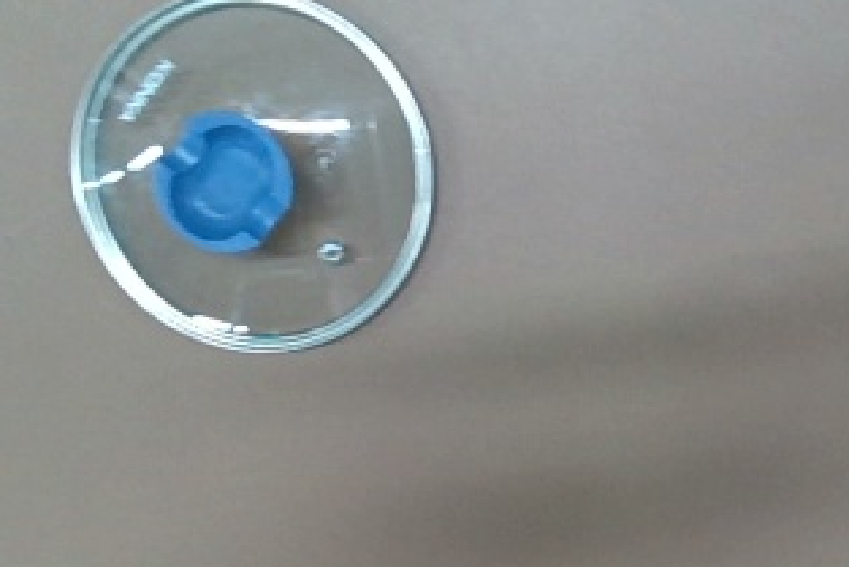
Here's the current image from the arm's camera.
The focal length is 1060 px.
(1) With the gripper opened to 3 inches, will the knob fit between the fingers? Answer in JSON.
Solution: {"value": true}
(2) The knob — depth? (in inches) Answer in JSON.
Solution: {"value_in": 18.2}
